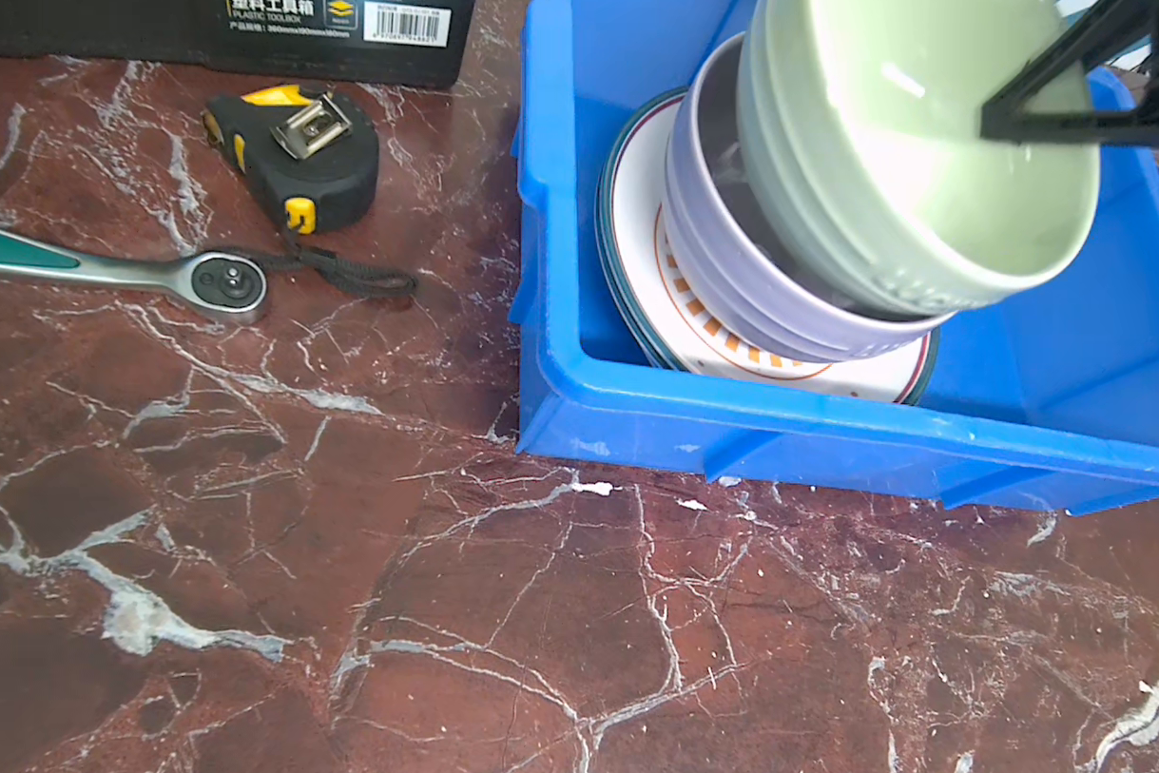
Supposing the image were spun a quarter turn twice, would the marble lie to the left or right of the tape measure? right
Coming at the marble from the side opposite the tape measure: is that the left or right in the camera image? left
